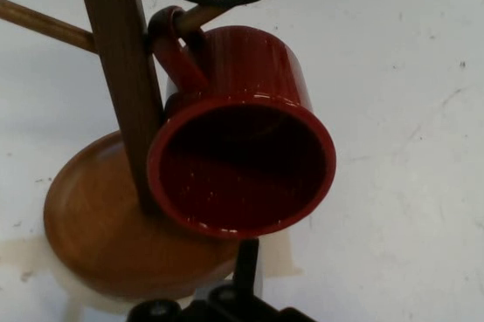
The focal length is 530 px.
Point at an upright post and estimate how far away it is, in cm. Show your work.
Position in the image: (118, 65)
Edges: (107, 85), (155, 73)
Size in pixels = sqrt((155 - 107)^2 + (85 - 73)^2) = 49 px
Actual size ≈ 2.5 cm
Depth = focal length * actual size / size in pixels = 530 * 2.5 / 49 = 27.0 cm
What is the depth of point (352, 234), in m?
0.36
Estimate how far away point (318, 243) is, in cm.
35.5
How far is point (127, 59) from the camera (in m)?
0.26
